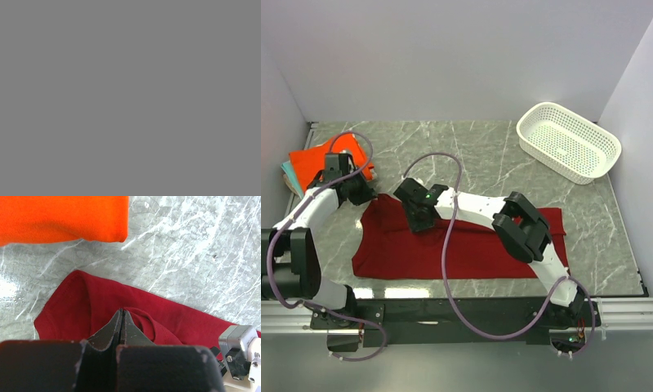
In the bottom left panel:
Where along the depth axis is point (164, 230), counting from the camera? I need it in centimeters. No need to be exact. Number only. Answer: 23
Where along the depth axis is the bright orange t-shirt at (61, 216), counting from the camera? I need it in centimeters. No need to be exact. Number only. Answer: 8
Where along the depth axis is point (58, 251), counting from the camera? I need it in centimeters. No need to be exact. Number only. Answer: 18
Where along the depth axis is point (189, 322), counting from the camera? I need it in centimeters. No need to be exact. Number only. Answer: 32
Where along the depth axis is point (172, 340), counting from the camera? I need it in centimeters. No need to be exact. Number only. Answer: 27
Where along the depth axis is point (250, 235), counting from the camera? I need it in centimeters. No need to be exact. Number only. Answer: 34
